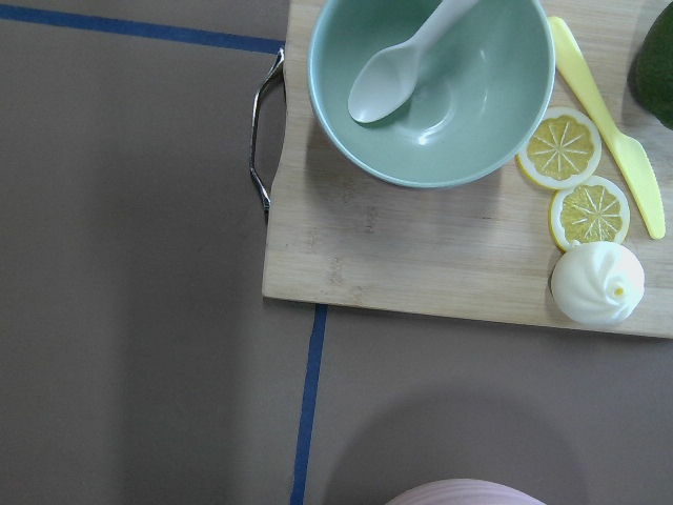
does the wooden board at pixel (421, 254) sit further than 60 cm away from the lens No
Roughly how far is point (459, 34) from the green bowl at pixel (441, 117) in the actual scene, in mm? Somewhere around 51 mm.
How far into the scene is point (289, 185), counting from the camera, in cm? Estimated at 34.0 cm.
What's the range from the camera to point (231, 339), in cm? It's roughly 35.2 cm from the lens.
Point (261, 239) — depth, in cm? Point (261, 239) sits about 35.0 cm away.
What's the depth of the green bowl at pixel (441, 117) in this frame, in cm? It's 32.1 cm away.
